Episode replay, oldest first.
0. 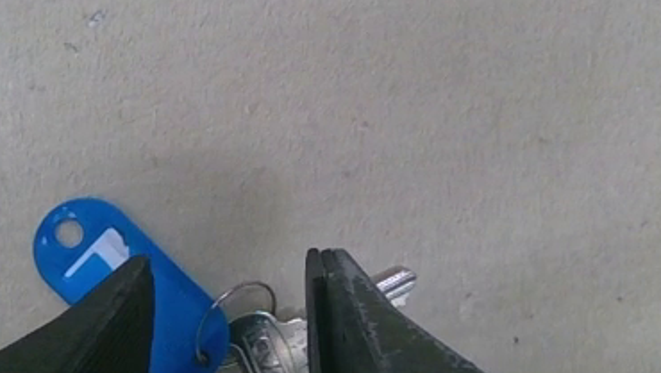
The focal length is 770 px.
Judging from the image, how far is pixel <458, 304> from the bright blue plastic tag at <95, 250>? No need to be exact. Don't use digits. Eight centimetres
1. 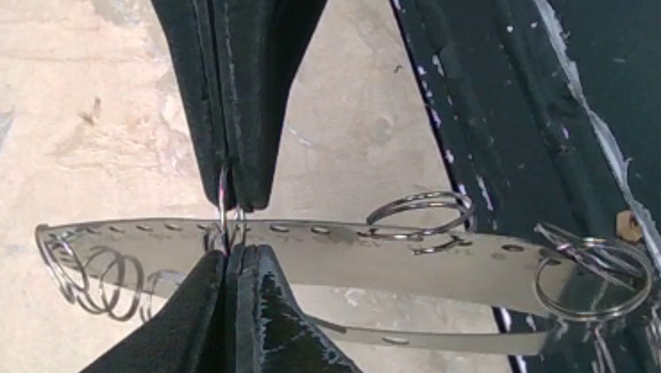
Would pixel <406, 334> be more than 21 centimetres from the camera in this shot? Yes
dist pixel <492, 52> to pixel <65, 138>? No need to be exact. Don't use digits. Twenty-four centimetres
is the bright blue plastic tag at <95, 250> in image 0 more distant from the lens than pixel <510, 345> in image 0 No
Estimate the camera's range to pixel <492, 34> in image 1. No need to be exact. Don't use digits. Thirty-five centimetres
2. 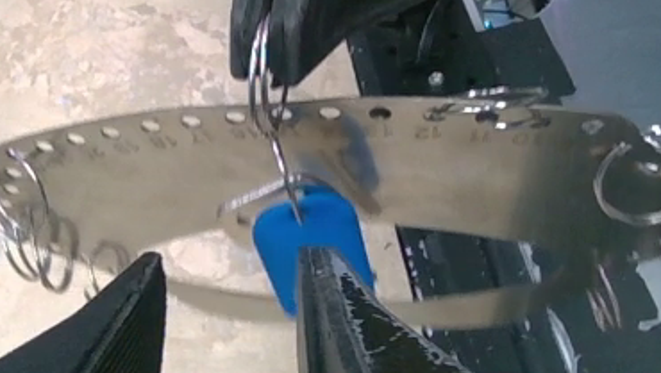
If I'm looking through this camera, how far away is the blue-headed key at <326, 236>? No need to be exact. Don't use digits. Fifteen centimetres
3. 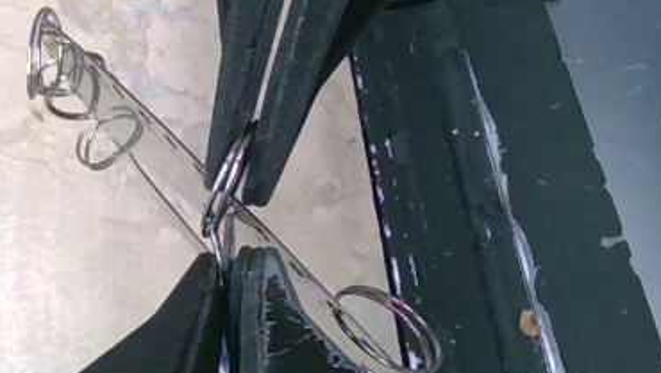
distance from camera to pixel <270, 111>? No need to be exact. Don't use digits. Thirteen centimetres
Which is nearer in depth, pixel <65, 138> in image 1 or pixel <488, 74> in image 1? Pixel <488, 74> in image 1
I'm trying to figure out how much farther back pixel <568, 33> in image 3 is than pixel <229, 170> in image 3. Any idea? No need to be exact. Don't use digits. Twenty-nine centimetres
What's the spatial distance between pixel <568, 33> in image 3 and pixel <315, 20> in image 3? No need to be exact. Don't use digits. Thirty-three centimetres
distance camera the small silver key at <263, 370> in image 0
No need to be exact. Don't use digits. Seventeen centimetres
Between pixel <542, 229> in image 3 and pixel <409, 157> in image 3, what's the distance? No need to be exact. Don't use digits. Seven centimetres
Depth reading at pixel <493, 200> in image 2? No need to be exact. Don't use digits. Sixteen centimetres
